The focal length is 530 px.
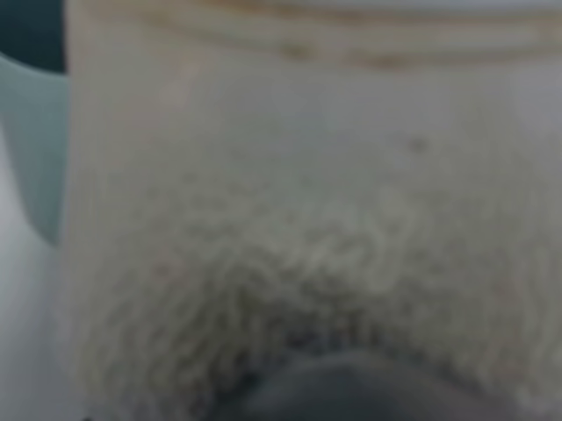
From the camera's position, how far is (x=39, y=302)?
19.1cm

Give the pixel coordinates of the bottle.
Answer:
[308,220]

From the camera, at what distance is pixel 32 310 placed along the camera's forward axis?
0.188 metres

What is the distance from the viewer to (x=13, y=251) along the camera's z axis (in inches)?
8.04

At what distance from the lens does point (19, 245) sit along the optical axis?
8.14 inches

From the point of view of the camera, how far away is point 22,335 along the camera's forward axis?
0.595ft

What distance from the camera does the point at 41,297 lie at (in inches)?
7.58

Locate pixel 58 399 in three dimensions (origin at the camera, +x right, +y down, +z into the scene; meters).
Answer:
(-0.070, 0.059, 0.168)

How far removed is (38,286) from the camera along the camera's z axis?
0.196 m

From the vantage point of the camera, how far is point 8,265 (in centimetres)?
19.9
